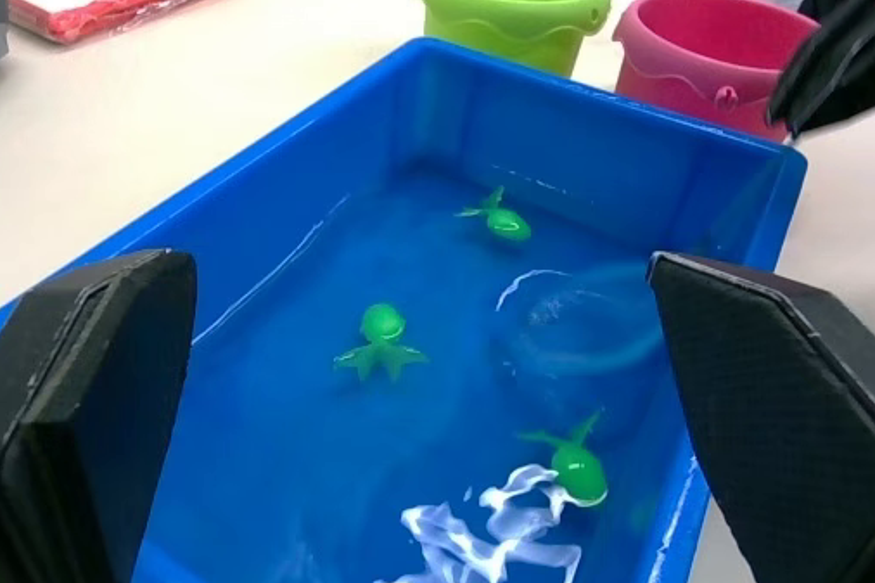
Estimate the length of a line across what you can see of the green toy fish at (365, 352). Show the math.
Actual size ≈ 3.1 cm
Endpoints: (341, 368), (404, 329)
Apparent size = √((404 − 341)² + (368 − 329)²) = 74 px
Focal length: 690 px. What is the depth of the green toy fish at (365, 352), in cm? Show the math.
Distance from the camera = focal length × actual size / apparent size = 690 × 3.1 / 74 = 28.9 cm
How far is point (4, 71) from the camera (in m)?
0.475
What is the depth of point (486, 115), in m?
0.346
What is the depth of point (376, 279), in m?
0.309
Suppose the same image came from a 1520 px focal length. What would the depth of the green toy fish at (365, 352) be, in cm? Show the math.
Distance from the camera = focal length × actual size / apparent size = 1520 × 3.1 / 74 = 63.7 cm
